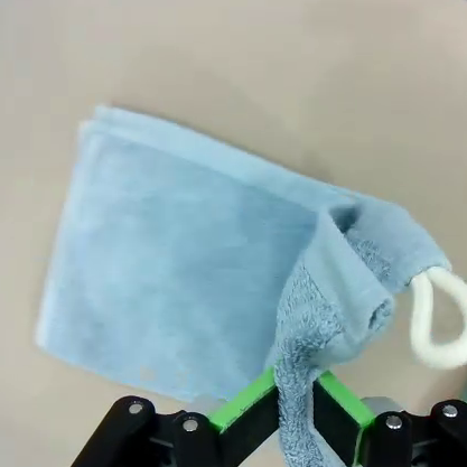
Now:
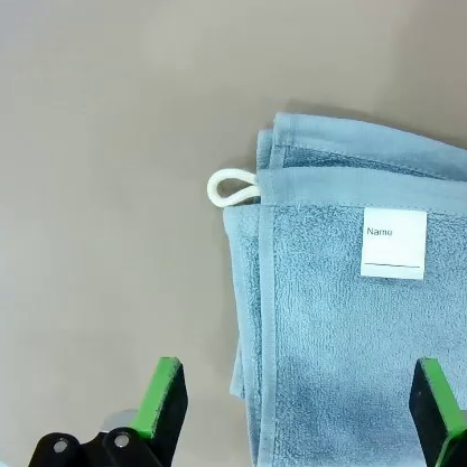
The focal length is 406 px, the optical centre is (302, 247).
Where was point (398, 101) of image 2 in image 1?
[197, 105]
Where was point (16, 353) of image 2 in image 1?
out of view
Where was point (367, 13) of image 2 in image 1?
[187, 37]
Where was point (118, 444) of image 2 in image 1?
on the gripper
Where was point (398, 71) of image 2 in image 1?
[201, 82]
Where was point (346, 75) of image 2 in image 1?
[161, 83]
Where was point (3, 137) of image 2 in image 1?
out of view
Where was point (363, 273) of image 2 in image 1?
moved
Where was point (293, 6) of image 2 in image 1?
[135, 27]
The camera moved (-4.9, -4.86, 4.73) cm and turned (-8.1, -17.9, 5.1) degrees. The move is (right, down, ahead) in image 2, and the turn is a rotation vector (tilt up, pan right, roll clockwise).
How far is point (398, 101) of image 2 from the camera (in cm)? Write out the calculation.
Match in image 1: (197, 105)
Lens distortion: too large to triangulate
Estimated depth ~ 19.2 cm
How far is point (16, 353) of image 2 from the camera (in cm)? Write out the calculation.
Match in image 1: out of view, so can't triangulate
Estimated depth ~ 27.9 cm
